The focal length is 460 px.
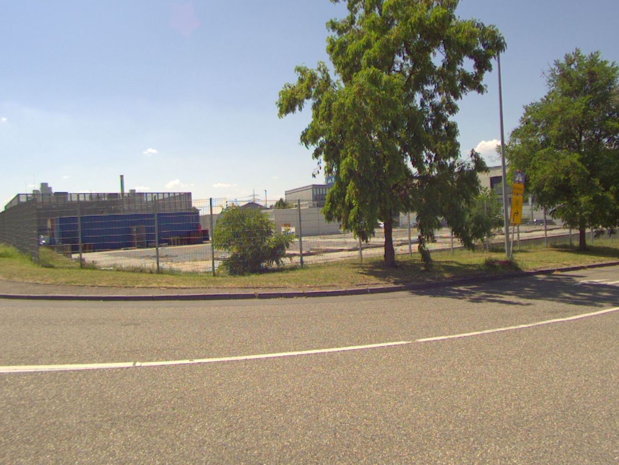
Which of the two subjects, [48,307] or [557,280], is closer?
[48,307]

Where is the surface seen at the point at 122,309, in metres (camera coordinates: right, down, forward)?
(-3.63, 1.44, 8.63)

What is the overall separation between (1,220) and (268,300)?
2400 cm

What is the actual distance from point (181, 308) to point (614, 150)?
19.2 m

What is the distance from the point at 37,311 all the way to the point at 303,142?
27.1 ft

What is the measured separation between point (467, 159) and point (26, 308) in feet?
39.5

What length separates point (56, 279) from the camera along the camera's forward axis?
39.9 feet

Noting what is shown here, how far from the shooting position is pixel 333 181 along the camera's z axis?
42.7 feet

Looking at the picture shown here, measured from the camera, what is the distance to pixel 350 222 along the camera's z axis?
12.3 m

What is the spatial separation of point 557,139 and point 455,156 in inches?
561

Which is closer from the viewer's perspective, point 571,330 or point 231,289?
point 571,330

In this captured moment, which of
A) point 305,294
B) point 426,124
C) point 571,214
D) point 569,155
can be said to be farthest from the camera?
point 571,214

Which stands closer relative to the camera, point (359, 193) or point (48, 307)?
point (48, 307)

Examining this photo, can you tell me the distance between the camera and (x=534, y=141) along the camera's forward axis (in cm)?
2230

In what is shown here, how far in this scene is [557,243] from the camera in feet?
85.5

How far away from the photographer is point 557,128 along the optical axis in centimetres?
2110

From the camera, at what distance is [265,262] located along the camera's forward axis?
13220 mm

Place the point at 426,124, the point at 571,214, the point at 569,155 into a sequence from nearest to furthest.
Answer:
the point at 426,124, the point at 569,155, the point at 571,214

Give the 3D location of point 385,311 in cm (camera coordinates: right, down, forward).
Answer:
(141, 143, 874)

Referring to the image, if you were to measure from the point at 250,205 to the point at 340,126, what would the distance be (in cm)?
4716

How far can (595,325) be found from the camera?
7.64 m

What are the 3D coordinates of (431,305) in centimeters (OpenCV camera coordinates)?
(243, 140, 940)

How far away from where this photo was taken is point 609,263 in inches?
697
